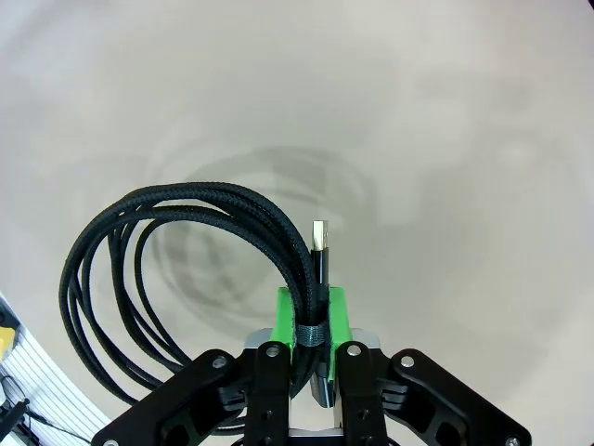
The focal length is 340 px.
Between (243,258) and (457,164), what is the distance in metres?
0.151

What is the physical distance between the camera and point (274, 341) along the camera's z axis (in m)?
0.107

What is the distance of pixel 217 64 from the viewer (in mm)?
185

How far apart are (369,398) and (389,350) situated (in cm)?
16.0

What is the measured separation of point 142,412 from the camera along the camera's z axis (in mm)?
75

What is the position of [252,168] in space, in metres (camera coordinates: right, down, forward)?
(-0.028, -0.037, 0.200)

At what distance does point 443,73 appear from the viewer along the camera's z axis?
7.11 inches

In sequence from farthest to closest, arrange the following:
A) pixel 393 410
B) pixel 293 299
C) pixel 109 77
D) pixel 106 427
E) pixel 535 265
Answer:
pixel 535 265
pixel 109 77
pixel 293 299
pixel 393 410
pixel 106 427

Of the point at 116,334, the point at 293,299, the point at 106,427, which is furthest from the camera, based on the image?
the point at 116,334

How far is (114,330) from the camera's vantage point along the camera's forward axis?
23.6 centimetres

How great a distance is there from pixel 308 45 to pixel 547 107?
17.2 cm

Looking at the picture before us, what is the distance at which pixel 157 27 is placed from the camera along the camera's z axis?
7.01 inches

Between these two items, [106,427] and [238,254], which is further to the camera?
[238,254]

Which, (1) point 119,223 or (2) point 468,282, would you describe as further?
(2) point 468,282

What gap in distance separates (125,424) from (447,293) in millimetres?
210

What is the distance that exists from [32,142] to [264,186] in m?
0.196

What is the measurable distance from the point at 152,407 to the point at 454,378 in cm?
8.8

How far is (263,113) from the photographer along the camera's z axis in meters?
0.192

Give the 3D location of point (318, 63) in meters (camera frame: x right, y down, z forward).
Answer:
(0.012, -0.099, 0.183)

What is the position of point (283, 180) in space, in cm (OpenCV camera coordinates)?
(-0.9, -3.0, 20.2)

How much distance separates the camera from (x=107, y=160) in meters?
0.202

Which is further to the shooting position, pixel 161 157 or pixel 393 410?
pixel 161 157

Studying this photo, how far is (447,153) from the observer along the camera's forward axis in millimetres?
193
